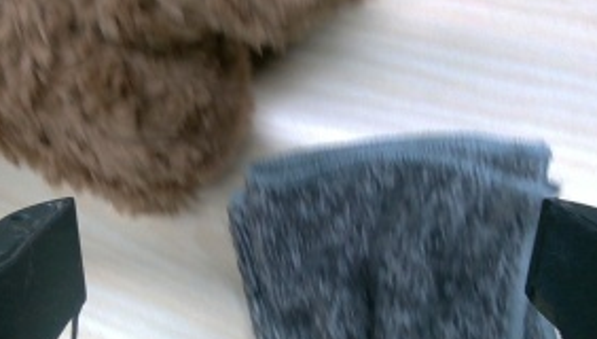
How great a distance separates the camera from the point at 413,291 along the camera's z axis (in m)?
0.154

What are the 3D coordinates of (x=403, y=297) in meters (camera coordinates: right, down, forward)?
(0.035, 0.043, 0.155)

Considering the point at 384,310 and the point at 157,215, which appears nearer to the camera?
the point at 384,310

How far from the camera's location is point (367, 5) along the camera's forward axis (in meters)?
0.261

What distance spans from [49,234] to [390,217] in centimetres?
11.7

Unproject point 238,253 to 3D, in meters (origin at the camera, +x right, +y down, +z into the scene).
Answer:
(-0.024, 0.033, 0.178)

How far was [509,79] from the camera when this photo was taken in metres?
0.234

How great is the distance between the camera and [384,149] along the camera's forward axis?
16.9 centimetres

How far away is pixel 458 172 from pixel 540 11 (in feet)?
0.490

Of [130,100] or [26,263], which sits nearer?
[26,263]

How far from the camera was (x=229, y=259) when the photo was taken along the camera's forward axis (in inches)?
7.91

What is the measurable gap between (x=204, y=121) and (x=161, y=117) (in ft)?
0.053

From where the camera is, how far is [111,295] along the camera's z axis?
0.197m

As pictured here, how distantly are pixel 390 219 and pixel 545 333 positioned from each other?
0.194 ft

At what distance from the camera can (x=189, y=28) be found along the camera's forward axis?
0.162m

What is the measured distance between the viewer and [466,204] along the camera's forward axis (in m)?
0.154

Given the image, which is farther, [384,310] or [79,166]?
[79,166]

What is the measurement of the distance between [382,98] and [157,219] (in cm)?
12.4

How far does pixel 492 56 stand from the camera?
24.1 cm

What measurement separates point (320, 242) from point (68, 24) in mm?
120

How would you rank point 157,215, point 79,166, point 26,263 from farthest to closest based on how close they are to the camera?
point 157,215 > point 79,166 > point 26,263

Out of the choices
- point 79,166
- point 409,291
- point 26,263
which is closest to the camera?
point 26,263

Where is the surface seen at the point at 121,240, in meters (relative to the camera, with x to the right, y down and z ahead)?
(-0.082, 0.033, 0.208)
